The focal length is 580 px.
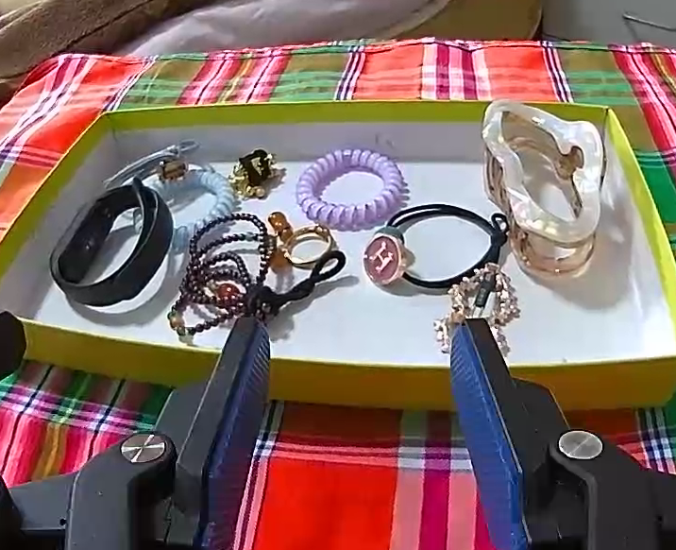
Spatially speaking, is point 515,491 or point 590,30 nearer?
point 515,491

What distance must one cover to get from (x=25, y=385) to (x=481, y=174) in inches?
9.12

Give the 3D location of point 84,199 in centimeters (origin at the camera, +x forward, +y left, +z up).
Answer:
(28.9, 13.6, 3.7)

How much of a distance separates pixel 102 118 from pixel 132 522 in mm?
282

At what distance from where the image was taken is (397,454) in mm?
187

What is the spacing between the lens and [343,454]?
18.9 centimetres

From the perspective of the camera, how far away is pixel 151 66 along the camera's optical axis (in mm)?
398

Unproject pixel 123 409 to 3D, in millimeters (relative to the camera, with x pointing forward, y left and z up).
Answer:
(208, 81, -53)

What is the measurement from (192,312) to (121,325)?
32 millimetres

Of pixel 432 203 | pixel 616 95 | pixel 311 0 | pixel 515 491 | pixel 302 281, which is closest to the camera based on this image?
pixel 515 491

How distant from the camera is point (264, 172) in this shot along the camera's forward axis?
0.936ft

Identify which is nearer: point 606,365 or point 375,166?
point 606,365

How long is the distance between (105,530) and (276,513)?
0.392 feet

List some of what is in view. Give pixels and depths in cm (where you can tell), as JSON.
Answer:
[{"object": "pink charm", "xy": [387, 260], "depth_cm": 23.1}, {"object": "purple coil tie", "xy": [349, 186]}]

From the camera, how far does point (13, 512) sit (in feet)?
0.235

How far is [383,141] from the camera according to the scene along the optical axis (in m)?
0.289

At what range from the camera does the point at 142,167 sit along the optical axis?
27.7 centimetres

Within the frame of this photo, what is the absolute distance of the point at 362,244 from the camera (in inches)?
9.97
